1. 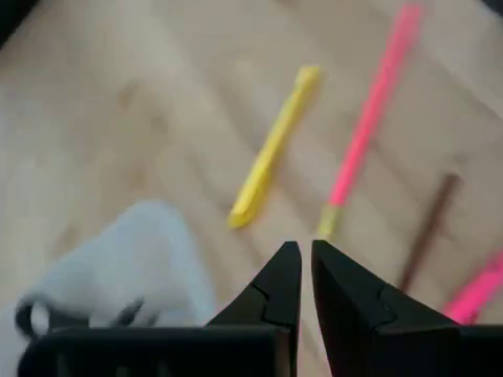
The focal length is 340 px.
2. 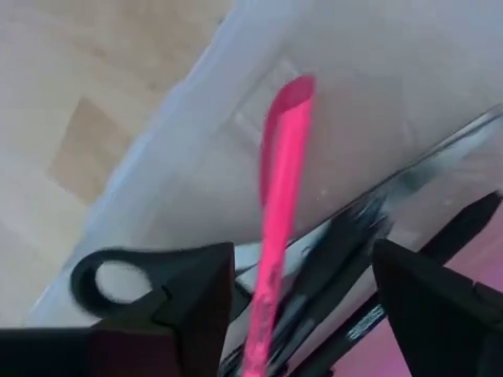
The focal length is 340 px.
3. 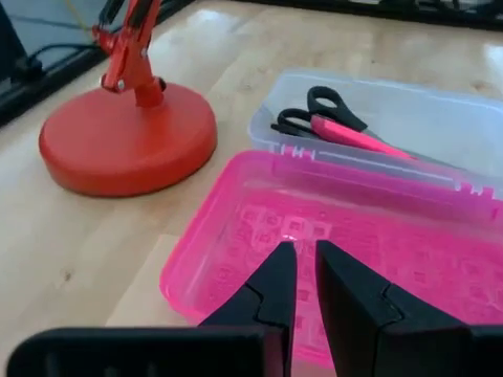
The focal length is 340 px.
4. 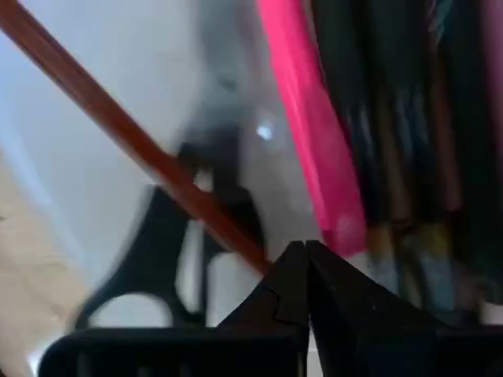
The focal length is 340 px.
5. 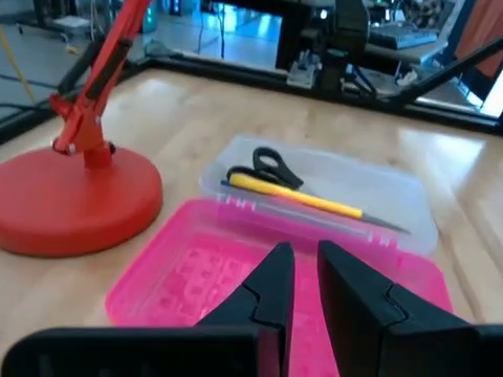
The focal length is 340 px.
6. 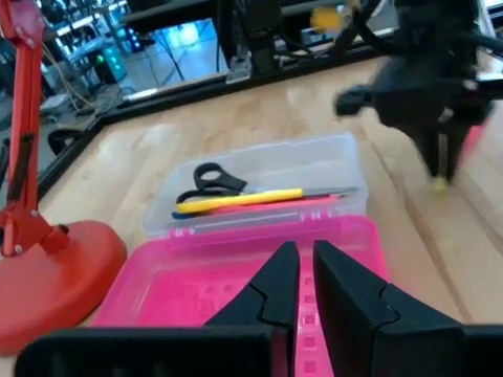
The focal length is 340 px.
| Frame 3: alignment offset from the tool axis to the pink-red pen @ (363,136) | right: 0.066 m, up: 0.002 m |
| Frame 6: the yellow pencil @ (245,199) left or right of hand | left |
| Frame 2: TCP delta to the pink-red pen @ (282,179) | left: 0.006 m, up: 0.018 m, forward: 0.021 m |
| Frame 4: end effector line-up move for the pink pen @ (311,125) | right: 0.001 m, up: 0.041 m |
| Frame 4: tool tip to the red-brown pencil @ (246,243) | 0.029 m |
